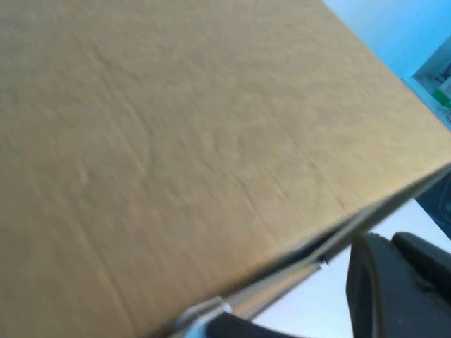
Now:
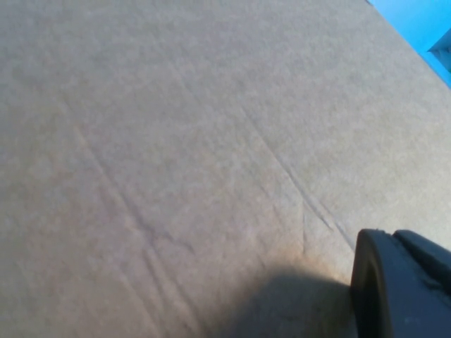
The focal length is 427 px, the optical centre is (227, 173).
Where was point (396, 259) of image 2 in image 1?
on the gripper
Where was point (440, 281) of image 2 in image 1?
on the gripper
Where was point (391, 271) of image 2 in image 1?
on the gripper
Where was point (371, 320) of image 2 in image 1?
on the gripper
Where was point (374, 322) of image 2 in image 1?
on the gripper
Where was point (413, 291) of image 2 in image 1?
on the gripper
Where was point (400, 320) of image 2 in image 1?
on the gripper
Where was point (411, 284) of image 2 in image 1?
on the gripper
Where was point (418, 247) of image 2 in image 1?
on the gripper
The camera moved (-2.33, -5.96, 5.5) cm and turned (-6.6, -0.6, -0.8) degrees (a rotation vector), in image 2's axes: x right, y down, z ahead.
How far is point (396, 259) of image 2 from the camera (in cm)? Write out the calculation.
In image 1: it moves with the camera, so can't triangulate
Estimated depth ≈ 9.8 cm
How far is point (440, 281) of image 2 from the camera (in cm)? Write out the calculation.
In image 1: it moves with the camera, so can't triangulate
Estimated depth ≈ 9.0 cm
